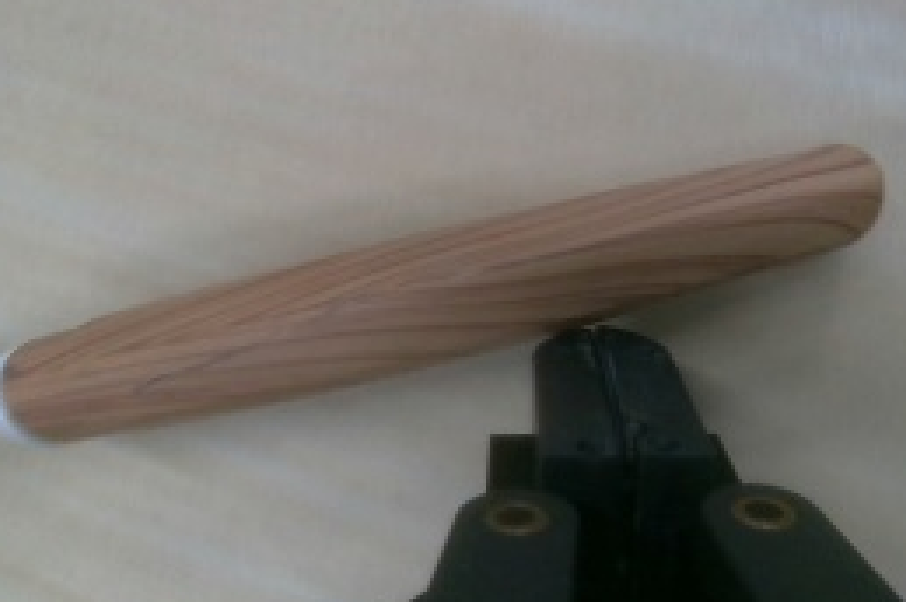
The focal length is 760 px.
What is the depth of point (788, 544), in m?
0.066
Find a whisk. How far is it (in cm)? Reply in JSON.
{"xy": [432, 295], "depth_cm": 10.6}
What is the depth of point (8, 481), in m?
0.159
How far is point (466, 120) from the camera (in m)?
0.119
